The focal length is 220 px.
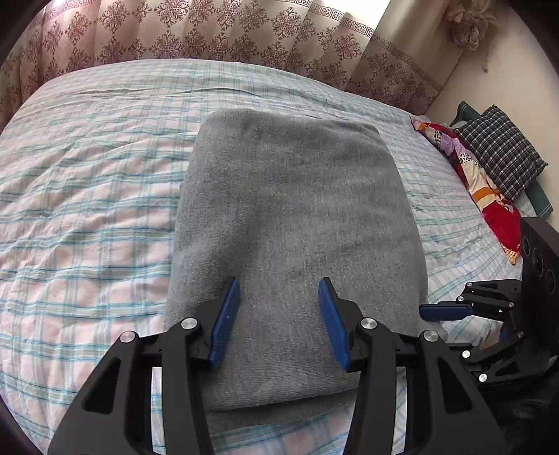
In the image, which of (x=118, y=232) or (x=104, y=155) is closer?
(x=118, y=232)

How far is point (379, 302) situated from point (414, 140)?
27.15 inches

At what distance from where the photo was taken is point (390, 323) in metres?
0.13

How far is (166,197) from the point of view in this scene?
0.19m

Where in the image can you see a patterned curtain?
[209,31]

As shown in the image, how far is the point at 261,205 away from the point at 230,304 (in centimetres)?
7.5

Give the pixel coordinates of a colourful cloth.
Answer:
(481,189)

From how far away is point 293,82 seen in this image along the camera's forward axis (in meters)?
0.48

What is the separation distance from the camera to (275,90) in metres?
0.42

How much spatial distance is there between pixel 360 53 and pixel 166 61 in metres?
0.78

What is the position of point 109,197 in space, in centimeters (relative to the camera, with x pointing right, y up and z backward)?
(-16.6, 3.3, -16.6)

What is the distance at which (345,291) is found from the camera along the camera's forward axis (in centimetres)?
13.4

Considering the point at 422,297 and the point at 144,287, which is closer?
the point at 144,287

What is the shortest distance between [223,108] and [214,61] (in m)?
0.25

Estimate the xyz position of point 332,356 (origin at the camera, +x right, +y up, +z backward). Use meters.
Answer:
(0.032, -0.070, -0.104)

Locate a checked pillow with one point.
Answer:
(499, 154)

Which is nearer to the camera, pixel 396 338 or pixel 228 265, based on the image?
pixel 396 338

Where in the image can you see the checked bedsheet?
[87,174]

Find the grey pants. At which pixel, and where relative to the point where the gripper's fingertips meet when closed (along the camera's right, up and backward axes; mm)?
(297, 209), offset (16, 50, -28)

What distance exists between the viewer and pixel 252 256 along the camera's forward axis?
12.9cm

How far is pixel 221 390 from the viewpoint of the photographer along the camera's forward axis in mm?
78

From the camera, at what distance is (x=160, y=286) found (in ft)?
0.48
